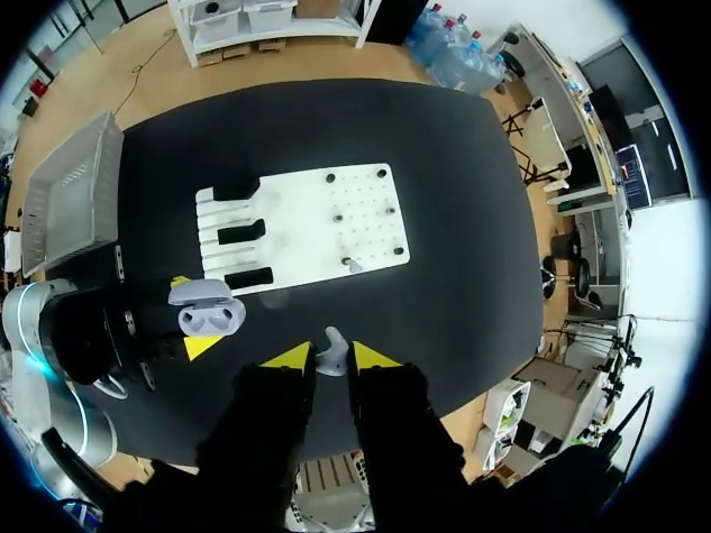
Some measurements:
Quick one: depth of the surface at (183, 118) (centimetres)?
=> about 26.3 centimetres
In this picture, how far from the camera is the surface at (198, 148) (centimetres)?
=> about 27.5 centimetres
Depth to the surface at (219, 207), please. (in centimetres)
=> about 28.1 centimetres
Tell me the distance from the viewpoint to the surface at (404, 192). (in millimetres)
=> about 359 millimetres
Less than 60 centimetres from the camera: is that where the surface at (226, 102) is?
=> yes
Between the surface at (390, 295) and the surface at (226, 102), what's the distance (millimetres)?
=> about 420 millimetres
